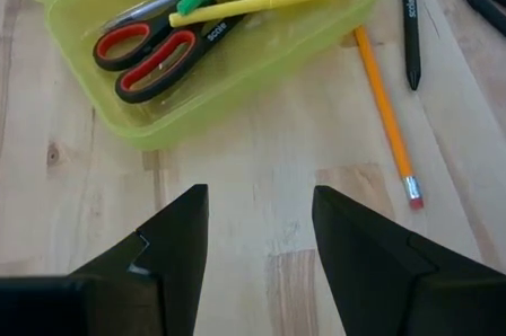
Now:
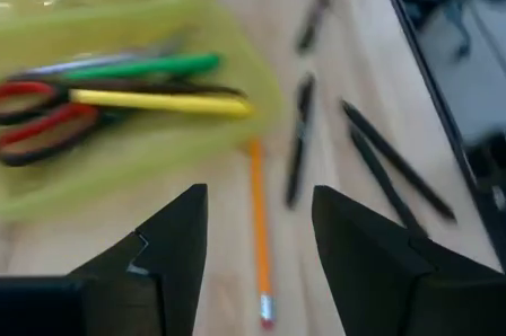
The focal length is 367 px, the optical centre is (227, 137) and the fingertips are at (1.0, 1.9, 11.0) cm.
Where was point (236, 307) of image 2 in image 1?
[380, 193]
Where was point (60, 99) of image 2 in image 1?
[163, 34]
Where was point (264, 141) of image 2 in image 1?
[370, 31]
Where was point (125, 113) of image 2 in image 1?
[223, 26]
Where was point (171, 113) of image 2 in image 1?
[262, 13]
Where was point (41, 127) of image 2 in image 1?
[155, 62]
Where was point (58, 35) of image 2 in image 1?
out of view
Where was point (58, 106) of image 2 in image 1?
[163, 41]
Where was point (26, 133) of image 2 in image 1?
[144, 70]
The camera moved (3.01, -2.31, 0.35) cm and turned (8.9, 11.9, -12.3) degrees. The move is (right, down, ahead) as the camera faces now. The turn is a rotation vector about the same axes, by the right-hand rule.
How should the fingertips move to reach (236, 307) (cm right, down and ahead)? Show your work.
In image 1: (380, 193)
Lens distortion: small
Corrected for the turn = (380, 193) rotated by (-8.9, -11.9, 12.3) degrees = (281, 271)
Disparity in x = 281 - 236 = 45 px
Pixels from centre = 281 - 227 = 54 px
Depth = (focal length * move right - pixels from centre * move ahead) / disparity = (367 * 3.01 - 54 * 0.35) / 45 = (1104.67 - 18.9) / 45 = 1085.77 / 45 = 24.1 cm
Right of the camera ~ 0.5 cm
Down from the camera ~ 11.3 cm
From the fingertips = (right, down, depth) - fingertips = (0.5, 11.3, 24.1) - (1.0, 1.9, 11.0) = (-0.5, 9.4, 13.1) cm
Between the fingers? no
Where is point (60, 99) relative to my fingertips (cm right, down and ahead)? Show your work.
In image 1: (163, 34)
Lens distortion: small
Corrected for the turn = (163, 34) rotated by (-8.9, -11.9, 12.3) degrees = (103, 70)
Disparity in x = 103 - 60 = 43 px
Pixels from centre = 103 - 227 = -124 px
Depth = (focal length * move right - pixels from centre * move ahead) / disparity = (367 * 3.01 - (-124) * 0.35) / 43 = (1104.67 - (-43.4)) / 43 = 1148.07 / 43 = 26.7 cm
Right of the camera = (x - centre x) * depth / focal length = (60 - 227) * 26.7 / 367 = -12.1 cm
Down from the camera = (y - centre y) * depth / focal length = (99 - 137) * 26.7 / 367 = -2.8 cm
From the fingertips = (right, down, depth) - fingertips = (-12.1, -2.8, 26.7) - (1.0, 1.9, 11.0) = (-13.1, -4.7, 15.7) cm
Between the fingers? no
